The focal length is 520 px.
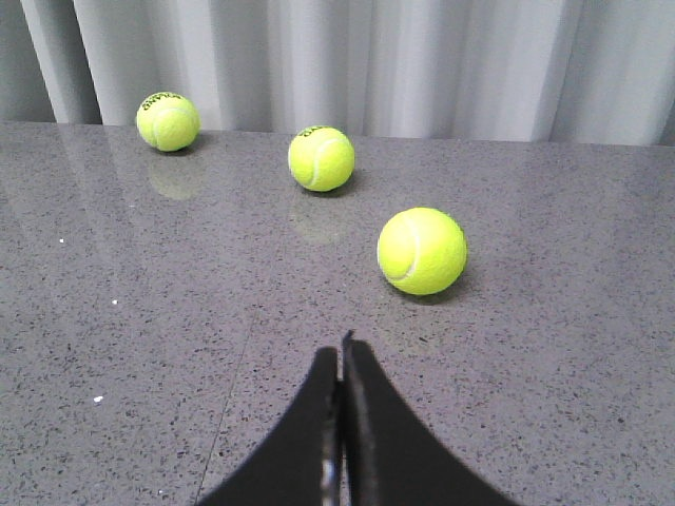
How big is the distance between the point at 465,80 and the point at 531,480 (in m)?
0.50

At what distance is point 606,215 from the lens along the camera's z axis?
50.8 cm

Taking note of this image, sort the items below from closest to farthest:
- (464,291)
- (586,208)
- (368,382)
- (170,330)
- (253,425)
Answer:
(368,382), (253,425), (170,330), (464,291), (586,208)

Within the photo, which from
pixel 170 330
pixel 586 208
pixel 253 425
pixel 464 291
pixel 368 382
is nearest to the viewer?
pixel 368 382

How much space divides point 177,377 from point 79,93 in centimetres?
50.9

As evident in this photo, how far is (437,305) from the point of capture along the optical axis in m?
0.39

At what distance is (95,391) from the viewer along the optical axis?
32.3 cm

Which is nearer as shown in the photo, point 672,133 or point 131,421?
point 131,421

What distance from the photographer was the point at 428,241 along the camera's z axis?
369mm

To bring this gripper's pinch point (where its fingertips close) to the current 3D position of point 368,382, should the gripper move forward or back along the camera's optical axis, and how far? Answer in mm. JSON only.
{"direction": "back", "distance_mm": 23}

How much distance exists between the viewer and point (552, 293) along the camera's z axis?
1.337 ft

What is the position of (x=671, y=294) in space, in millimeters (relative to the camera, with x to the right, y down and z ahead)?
(263, 42, 408)

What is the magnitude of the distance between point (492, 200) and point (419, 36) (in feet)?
0.71

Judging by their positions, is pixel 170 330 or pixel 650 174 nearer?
pixel 170 330

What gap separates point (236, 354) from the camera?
0.35m

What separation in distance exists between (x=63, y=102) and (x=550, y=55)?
60.8cm

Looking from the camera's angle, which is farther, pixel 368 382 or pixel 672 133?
pixel 672 133

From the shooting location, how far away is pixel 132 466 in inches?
11.11

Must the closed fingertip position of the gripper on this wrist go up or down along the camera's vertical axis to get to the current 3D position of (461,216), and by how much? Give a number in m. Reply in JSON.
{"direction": "up", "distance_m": 0.055}

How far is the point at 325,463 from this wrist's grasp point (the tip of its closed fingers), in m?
0.05

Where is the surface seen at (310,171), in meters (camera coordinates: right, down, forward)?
(-0.023, -0.068, 0.507)

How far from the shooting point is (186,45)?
632 millimetres

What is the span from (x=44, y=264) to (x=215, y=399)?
21.6cm

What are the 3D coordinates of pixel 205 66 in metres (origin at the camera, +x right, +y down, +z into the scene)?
(-0.157, -0.212, 0.636)

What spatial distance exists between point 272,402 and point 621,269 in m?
0.31

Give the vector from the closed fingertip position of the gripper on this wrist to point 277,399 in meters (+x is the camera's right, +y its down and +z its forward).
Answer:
(-0.037, 0.065, 0.203)

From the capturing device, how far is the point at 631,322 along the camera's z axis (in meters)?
0.38
